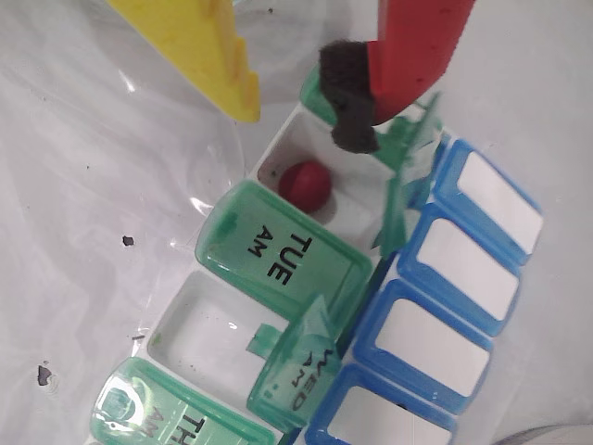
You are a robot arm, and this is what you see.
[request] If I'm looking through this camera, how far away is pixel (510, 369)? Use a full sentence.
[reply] Seen from the camera, pixel (510, 369) lies at a depth of 14.2 centimetres.
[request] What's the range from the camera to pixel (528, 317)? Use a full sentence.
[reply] Pixel (528, 317) sits 13.6 centimetres from the camera.
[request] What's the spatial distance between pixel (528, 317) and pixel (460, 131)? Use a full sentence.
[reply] The segment joining pixel (528, 317) and pixel (460, 131) has a length of 12.1 centimetres.
